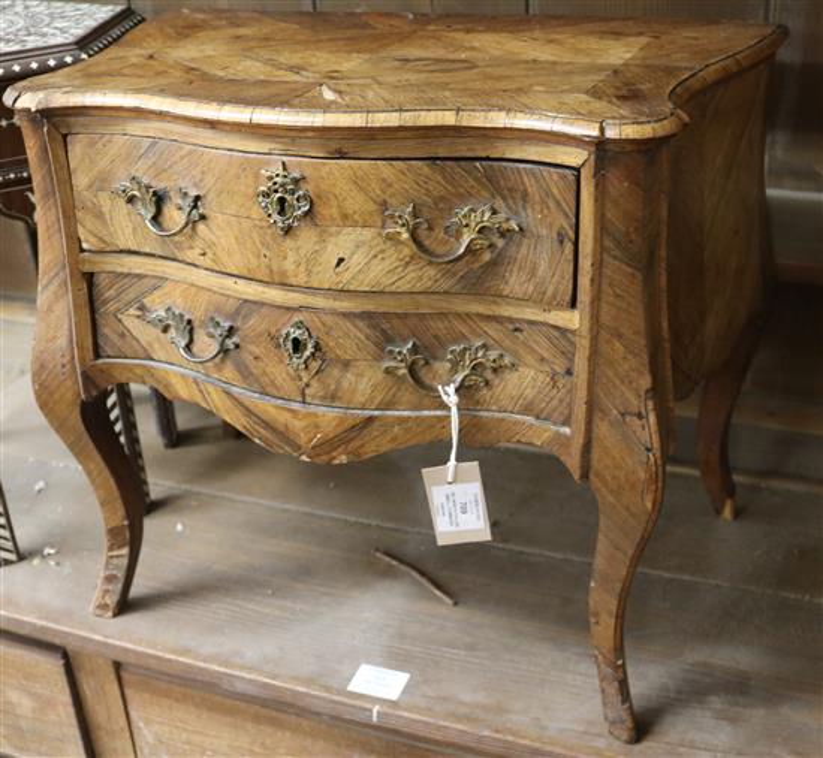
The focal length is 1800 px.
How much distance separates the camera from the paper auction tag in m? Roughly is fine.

About 1.9 m.

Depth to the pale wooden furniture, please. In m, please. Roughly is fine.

It's roughly 1.7 m from the lens.

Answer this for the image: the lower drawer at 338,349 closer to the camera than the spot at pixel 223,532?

Yes

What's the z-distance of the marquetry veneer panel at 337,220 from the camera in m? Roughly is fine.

It's about 1.7 m away.

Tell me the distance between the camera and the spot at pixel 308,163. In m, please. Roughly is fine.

Maybe 1.7 m.

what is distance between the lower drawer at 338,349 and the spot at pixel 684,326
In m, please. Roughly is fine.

The distance is about 0.3 m.

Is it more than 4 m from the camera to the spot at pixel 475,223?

No

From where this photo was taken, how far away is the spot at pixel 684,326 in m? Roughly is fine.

1.8 m from the camera.

